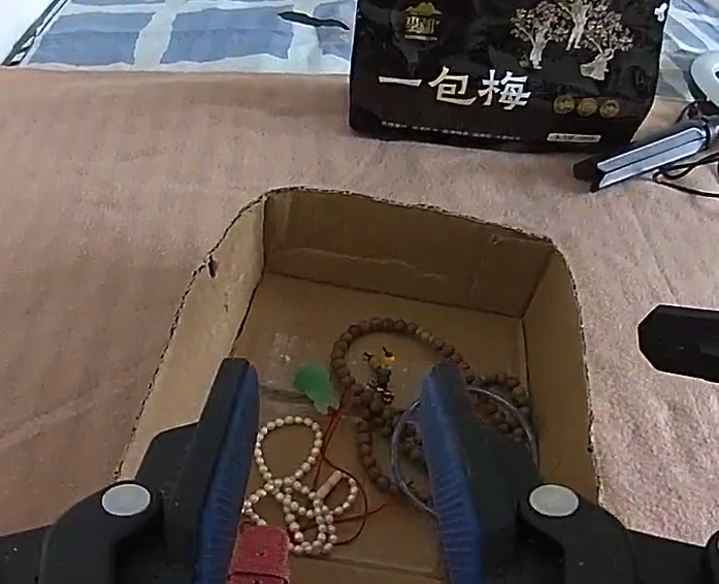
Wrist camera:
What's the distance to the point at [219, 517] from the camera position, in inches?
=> 3.4 inches.
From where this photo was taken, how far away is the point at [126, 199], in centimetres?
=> 39.6 centimetres.
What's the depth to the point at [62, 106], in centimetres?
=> 45.0 centimetres.
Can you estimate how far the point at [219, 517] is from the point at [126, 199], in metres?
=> 0.349 metres.
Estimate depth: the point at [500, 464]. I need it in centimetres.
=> 9.3 centimetres.
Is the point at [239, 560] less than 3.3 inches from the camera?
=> No.
